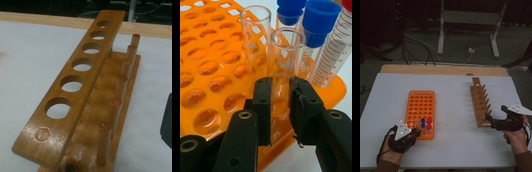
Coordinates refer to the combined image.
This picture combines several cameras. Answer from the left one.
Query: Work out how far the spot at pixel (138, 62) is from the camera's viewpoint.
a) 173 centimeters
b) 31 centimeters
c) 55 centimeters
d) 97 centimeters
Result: b)
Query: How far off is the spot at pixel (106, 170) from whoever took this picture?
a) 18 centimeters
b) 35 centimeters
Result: a)
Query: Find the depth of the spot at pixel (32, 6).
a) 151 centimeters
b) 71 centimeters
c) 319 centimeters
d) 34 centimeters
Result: a)
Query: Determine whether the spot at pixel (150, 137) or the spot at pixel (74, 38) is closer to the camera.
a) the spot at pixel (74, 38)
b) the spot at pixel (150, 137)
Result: b)
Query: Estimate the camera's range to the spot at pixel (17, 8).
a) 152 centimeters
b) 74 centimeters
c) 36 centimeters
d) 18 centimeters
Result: a)
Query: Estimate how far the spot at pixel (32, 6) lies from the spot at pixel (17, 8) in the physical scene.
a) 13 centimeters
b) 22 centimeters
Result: a)
